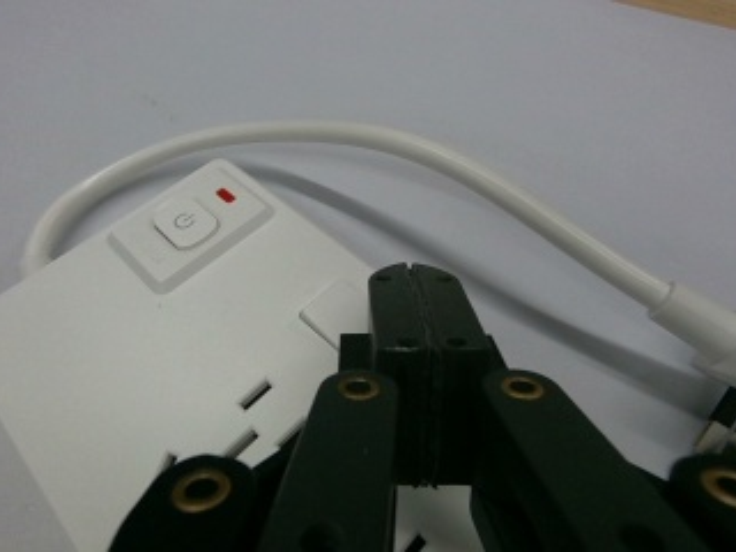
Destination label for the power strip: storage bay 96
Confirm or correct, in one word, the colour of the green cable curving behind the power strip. White
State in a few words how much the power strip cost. Can't tell from the photo.
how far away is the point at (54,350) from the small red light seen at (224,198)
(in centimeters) 5.6 centimeters
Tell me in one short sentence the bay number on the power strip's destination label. The power strip goes in bay 96.
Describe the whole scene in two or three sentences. A black gripper with closed jaws is held over a white power strip on a pale surface. The strip has a power button with a small red indicator beside it and some socket slots. A thick white cable curves behind it towards the right.
